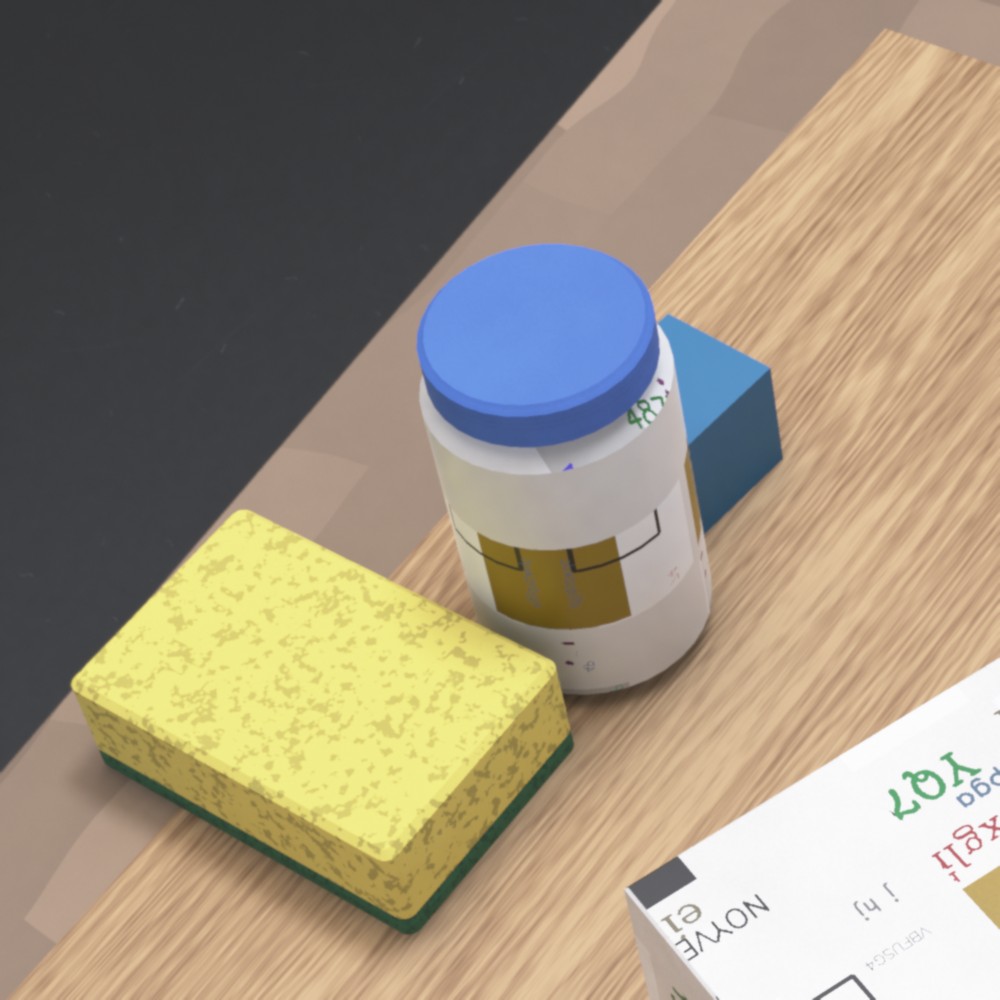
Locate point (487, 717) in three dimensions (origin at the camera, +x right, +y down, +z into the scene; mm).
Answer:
(-3, 55, 775)

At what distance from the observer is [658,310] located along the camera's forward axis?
2.991 feet

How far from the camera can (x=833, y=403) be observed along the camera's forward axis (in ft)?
2.873

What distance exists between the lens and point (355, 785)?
76.8cm

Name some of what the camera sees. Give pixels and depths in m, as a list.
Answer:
- jar (566, 463): 0.748 m

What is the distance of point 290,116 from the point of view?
7.408 feet

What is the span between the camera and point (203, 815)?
80.9cm

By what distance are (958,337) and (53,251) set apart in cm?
139.8

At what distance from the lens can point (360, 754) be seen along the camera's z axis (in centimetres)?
77.4

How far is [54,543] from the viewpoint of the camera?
201.1 cm

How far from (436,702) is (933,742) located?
13.0 cm

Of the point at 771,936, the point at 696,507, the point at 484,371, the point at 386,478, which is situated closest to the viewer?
the point at 771,936

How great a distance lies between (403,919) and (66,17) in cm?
170.3

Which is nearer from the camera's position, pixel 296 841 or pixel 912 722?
pixel 912 722

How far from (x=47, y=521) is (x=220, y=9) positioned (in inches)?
20.36

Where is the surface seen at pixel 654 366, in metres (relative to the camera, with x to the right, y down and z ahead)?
(0.038, -0.033, 0.754)

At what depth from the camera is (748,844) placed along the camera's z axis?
0.716 metres

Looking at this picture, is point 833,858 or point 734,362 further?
point 734,362
